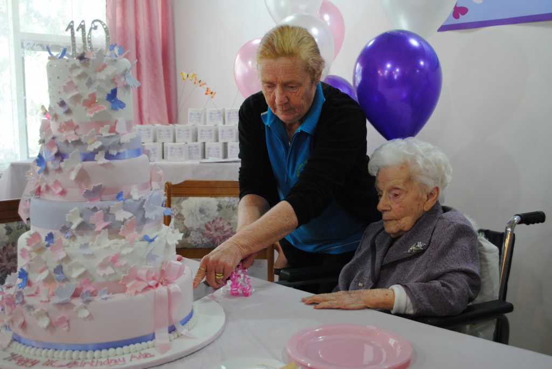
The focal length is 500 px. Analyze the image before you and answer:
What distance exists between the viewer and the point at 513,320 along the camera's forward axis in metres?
2.59

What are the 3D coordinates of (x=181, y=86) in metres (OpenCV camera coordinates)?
(-1.02, -1.05, 5.41)

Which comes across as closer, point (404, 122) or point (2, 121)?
point (404, 122)

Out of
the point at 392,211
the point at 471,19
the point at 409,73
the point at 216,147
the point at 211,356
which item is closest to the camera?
the point at 211,356

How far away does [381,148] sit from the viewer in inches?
68.0

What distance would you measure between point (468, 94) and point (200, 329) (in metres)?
2.11

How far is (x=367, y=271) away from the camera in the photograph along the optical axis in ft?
5.57

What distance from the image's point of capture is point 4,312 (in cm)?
113

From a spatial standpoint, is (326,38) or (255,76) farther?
(255,76)

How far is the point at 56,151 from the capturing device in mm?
1097

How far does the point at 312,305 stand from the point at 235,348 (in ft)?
1.03

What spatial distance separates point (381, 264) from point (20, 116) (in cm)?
365

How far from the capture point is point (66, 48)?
1.13 m

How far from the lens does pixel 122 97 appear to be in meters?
1.15

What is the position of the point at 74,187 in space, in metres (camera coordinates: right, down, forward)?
(-0.44, 0.01, 1.10)

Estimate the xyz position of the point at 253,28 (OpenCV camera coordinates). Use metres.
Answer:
(-0.21, -1.45, 4.65)

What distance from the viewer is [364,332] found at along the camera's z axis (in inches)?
45.3

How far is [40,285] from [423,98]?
163 centimetres

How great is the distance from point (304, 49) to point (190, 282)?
2.66 ft

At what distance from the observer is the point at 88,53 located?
113 cm

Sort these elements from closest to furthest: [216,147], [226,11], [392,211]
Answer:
[392,211] → [216,147] → [226,11]

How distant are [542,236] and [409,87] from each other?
1.06 meters

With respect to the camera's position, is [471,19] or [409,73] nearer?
[409,73]
